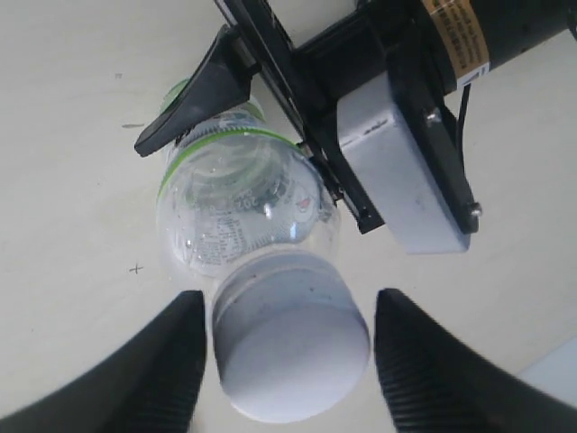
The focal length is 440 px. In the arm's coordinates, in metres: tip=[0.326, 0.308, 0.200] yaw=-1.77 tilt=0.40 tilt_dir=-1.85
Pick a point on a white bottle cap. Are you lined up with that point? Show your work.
White bottle cap: at (293, 346)
Where the gripper would land: (293, 325)
Offset right in the picture ≈ -0.004 m
Offset up in the picture ≈ 0.000 m
Picture right, in the arm's axes = (cos(yaw), sin(yaw)) = (cos(-1.77), sin(-1.77)) = (-0.198, -0.980)
Picture up, in the arm's axes = (-sin(yaw), cos(yaw)) = (0.980, -0.198)
Move = offset right × picture right + offset up × picture up = -0.004 × (-0.198, -0.980) + 0.000 × (0.980, -0.198) = (0.001, 0.004) m
Target = tip + move = (0.326, 0.308) + (0.001, 0.004) = (0.327, 0.312) m
Length of the move = √(0.001² + 0.004²) = 0.004 m
Lined up (within 0.02 m)? 0.004 < 0.02, so yes
